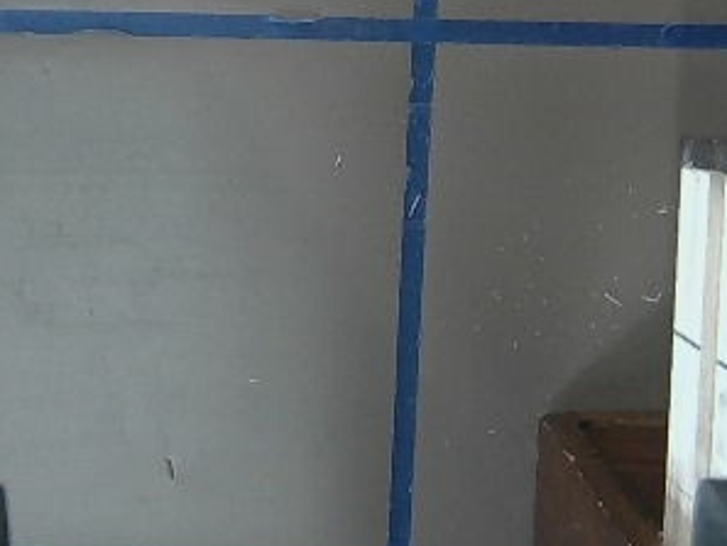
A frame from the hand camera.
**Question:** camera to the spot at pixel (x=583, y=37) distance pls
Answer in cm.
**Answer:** 47.1 centimetres

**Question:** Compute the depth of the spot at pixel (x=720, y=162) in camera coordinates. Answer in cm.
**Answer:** 34.2 centimetres

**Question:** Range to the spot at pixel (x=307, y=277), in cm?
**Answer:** 48.3 centimetres

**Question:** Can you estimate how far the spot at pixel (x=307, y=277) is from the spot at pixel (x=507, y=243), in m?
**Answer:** 0.085 metres

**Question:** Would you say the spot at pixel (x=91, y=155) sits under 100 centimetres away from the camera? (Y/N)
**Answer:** Y

